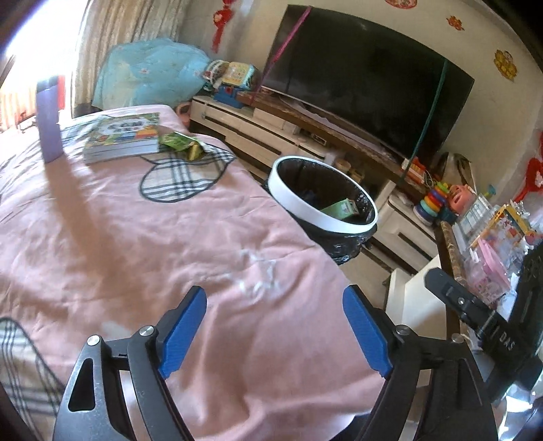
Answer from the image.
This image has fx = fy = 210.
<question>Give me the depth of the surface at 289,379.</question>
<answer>6.0 inches</answer>
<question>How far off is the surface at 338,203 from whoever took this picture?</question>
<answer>15.0 inches</answer>
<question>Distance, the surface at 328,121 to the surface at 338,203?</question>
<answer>35.2 inches</answer>
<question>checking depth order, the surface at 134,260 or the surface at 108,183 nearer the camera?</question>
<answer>the surface at 134,260</answer>
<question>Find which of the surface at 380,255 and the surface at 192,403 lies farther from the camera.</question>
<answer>the surface at 380,255</answer>
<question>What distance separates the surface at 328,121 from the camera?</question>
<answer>41.1 inches</answer>
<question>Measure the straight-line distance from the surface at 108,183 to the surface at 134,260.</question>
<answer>6.4 inches</answer>
